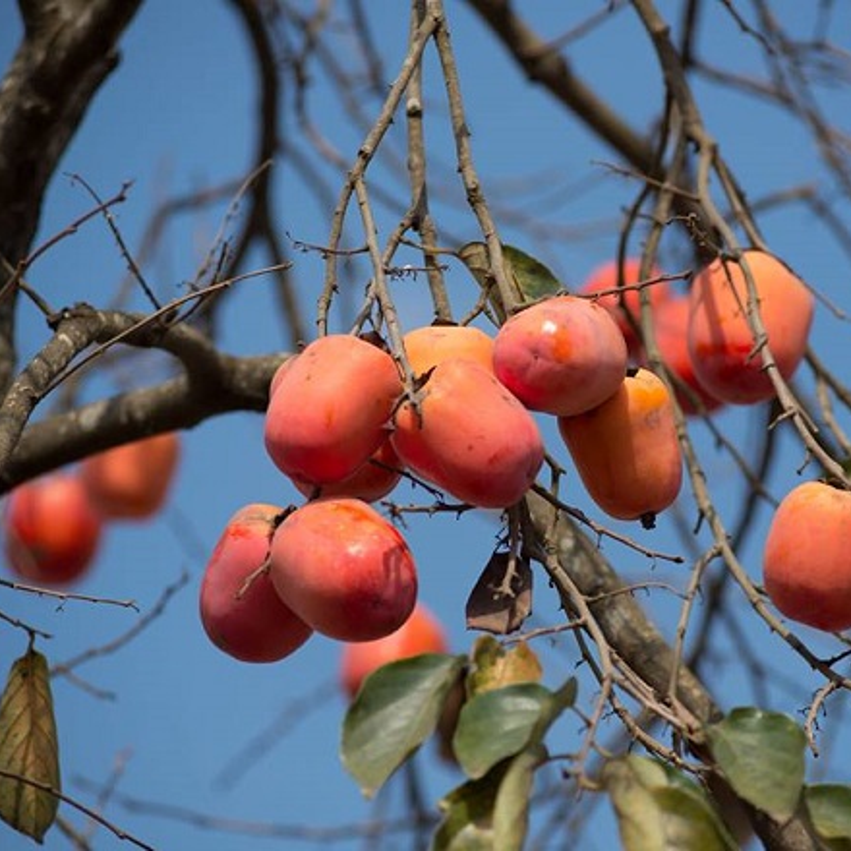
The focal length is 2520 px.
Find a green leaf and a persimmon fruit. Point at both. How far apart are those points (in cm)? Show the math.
Green leaf: at (26, 749), depth ≈ 125.6 cm
Persimmon fruit: at (248, 592), depth ≈ 119.7 cm
Difference in the image plane ≈ 14.4 cm
Depth difference = 125.6 − 119.7 = 5.9 cm
Distance = √(difference in the image plane² + depth difference²) = √(14.4² + 5.9²) = 15.6 cm
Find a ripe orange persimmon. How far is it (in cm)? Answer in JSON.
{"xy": [629, 449], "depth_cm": 124.5}
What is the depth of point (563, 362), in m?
1.182
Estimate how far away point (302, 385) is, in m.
1.148
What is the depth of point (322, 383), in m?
1.142
